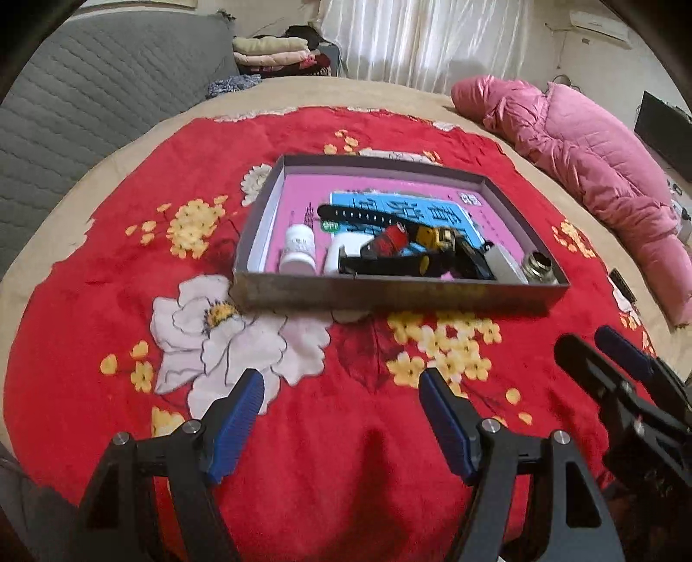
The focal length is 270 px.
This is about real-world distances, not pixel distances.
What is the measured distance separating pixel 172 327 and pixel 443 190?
35.8cm

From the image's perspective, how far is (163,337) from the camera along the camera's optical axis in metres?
0.154

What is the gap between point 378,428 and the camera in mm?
148

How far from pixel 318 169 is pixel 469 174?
8.63 inches

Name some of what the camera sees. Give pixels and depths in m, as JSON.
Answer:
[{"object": "grey box", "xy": [398, 298], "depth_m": 0.190}, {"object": "red blanket", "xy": [329, 432], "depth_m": 0.144}]

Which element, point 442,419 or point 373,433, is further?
point 373,433

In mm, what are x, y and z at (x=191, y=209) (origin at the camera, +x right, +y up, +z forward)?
(-170, 105, 251)

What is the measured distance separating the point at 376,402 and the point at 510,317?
14.8 centimetres

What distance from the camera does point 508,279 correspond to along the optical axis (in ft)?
0.623

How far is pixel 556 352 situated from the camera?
0.340 ft

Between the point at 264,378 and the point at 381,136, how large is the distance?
0.476 m

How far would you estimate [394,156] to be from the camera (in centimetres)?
35.8

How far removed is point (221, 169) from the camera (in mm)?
320

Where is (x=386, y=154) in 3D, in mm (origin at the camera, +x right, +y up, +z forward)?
(67, 226, 358)

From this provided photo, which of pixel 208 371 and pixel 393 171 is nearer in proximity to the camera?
pixel 208 371

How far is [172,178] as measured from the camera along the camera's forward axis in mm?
300

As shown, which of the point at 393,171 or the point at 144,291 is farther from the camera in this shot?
the point at 393,171

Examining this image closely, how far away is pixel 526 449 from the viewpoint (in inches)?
2.38
